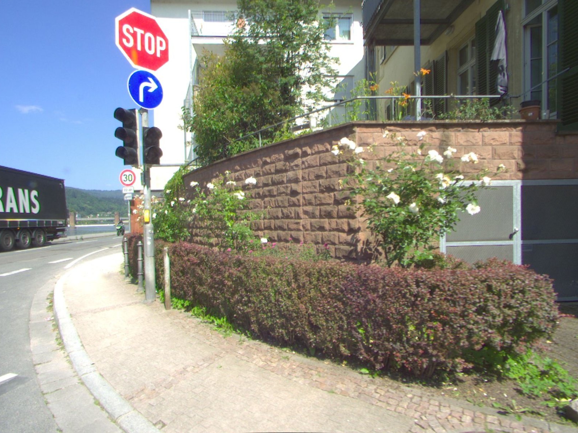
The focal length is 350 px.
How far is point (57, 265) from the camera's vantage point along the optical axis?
1138cm

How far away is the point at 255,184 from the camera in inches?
229

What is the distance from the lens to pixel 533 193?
5975 millimetres

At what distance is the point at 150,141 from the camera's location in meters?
5.45

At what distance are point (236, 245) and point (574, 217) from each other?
16.7 ft

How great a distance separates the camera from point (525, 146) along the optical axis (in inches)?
190

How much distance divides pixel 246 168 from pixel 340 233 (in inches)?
99.0

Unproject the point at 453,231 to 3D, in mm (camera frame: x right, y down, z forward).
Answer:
(1599, 139, 3458)

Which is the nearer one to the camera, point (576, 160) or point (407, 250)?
point (407, 250)

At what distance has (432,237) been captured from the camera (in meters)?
3.32

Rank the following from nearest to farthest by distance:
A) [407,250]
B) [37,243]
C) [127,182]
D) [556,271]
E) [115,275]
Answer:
[407,250], [556,271], [115,275], [127,182], [37,243]

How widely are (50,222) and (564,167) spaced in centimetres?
2350

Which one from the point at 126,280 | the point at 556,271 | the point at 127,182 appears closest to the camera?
the point at 556,271

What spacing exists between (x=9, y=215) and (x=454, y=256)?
2034 centimetres

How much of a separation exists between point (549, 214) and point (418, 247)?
3.58 m

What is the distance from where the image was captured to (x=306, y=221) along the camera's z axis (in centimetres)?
539

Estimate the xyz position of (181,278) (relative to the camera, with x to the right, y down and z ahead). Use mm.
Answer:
(-1574, 871, 5180)

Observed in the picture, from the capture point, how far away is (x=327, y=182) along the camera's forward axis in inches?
199

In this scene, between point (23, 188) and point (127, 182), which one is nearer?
point (127, 182)

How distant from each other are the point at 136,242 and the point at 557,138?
7.36m

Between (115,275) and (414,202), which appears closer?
(414,202)

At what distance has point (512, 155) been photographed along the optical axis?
479cm

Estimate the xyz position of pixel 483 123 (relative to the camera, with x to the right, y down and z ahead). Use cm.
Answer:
(257, -118, 474)
